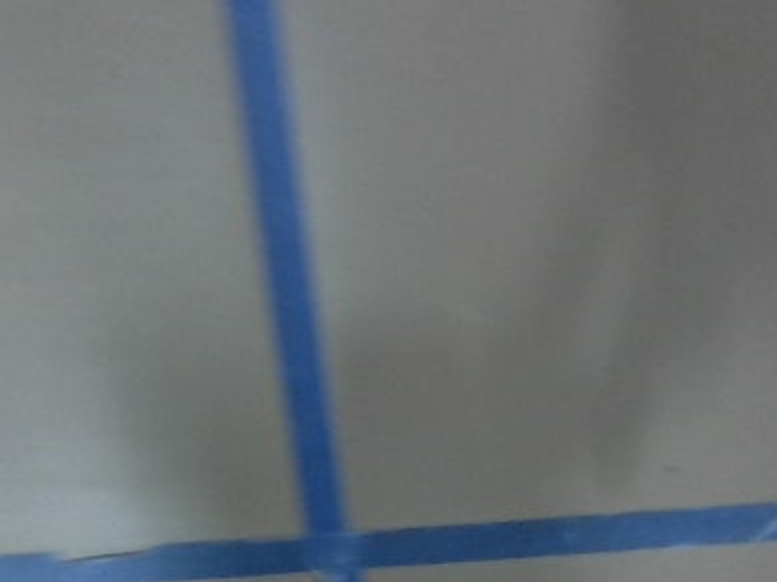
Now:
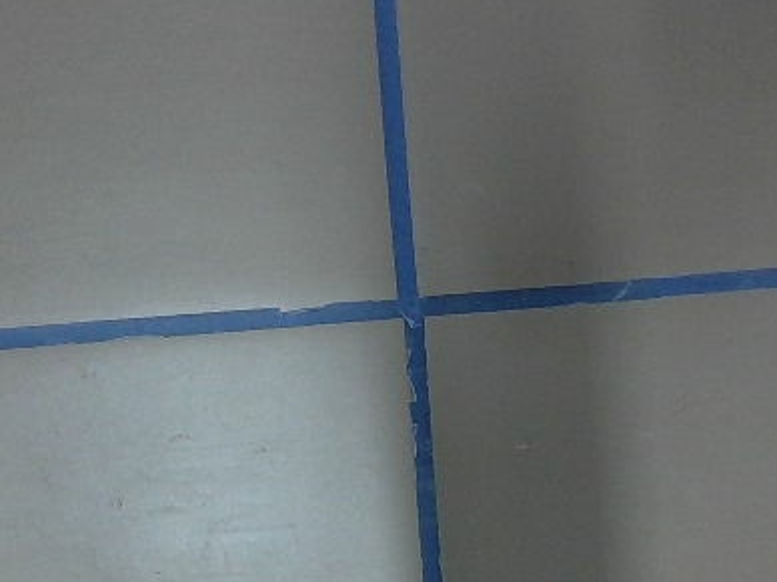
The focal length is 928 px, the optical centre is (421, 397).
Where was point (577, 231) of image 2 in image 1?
[685, 402]
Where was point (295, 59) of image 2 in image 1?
[47, 18]
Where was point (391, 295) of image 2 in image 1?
[288, 525]
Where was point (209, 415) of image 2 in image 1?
out of view
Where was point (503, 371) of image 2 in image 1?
out of view
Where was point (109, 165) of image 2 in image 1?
out of view
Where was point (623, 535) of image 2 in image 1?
out of view
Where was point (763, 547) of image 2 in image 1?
out of view
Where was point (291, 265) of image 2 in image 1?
[72, 467]
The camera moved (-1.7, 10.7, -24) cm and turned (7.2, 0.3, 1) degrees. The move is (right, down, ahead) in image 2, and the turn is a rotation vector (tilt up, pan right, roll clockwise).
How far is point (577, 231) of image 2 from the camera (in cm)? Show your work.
In image 1: (685, 402)
Lens distortion: small
Without the rotation = (685, 402) rotated by (-7.2, -0.3, -1) degrees = (683, 515)
Parallax in y = 515 - 231 = 284 px
Pixels from centre = 515 - 397 = 118 px
Depth = (focal length · move down - pixels from centre · move ahead) / parallax = (928 · 10.7 - 118 · (-24)) / 284 = (9929.6 - (-2832)) / 284 = 12761.6 / 284 = 44.9 cm
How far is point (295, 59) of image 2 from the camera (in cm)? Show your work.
In image 1: (47, 18)
Lens distortion: small
Without the rotation = (47, 18) rotated by (-7.2, -0.3, -1) degrees = (52, 154)
Parallax in x = 52 - 295 = -243 px
Pixels from centre = 52 - 421 = -369 px
Depth = (focal length · move right - pixels from centre · move ahead) / parallax = (928 · (-1.7) - (-369) · (-24)) / (-243) = (-1577.6 - 8856) / (-243) = -10433.6 / (-243) = 42.9 cm
